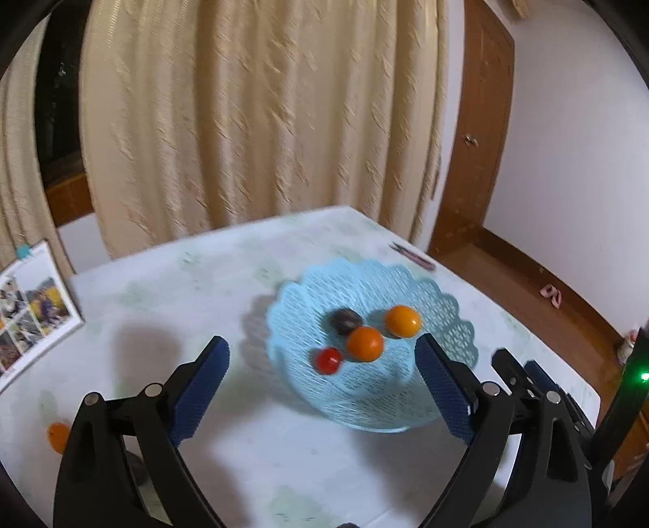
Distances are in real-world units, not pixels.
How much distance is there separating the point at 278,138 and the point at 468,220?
183.6 cm

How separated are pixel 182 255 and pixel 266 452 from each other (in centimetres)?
34.2

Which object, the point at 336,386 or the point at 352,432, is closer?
the point at 352,432

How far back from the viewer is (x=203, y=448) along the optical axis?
164 millimetres

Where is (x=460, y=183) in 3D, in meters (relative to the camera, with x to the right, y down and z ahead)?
(0.947, -0.577, 1.448)

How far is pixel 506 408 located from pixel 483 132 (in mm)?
1941

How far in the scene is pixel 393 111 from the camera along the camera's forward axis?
2.469 feet

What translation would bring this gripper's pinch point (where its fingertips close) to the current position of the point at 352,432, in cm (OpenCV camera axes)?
(2.8, 11.7, 6.3)

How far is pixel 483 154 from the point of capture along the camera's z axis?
1447mm

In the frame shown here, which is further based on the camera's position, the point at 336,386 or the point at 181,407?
the point at 336,386

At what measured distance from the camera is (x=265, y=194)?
684 mm

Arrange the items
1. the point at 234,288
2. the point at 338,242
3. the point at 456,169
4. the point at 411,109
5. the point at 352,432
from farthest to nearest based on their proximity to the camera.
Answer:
the point at 456,169
the point at 411,109
the point at 338,242
the point at 234,288
the point at 352,432

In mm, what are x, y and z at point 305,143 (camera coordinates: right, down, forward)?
(-52, -386, 709)

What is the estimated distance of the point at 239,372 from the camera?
0.784ft

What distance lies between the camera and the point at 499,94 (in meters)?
1.198

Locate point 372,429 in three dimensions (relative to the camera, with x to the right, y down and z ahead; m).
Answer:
(0.036, 0.116, 0.151)

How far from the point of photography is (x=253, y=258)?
1.323ft

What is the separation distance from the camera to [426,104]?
721 mm

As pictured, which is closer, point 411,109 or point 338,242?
point 338,242

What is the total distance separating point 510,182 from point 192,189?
2.410 metres

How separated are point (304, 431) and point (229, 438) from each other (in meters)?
0.070

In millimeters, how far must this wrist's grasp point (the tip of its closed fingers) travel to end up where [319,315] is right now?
165

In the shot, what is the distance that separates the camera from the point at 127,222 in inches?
19.72

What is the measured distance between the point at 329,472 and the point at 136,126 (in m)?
0.693

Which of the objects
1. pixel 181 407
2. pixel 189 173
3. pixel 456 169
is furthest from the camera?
pixel 456 169

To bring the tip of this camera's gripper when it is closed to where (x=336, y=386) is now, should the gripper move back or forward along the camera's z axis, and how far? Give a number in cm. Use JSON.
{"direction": "forward", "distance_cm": 10.0}

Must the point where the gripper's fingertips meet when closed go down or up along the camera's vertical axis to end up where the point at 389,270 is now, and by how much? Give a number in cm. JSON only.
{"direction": "up", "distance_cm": 3.2}
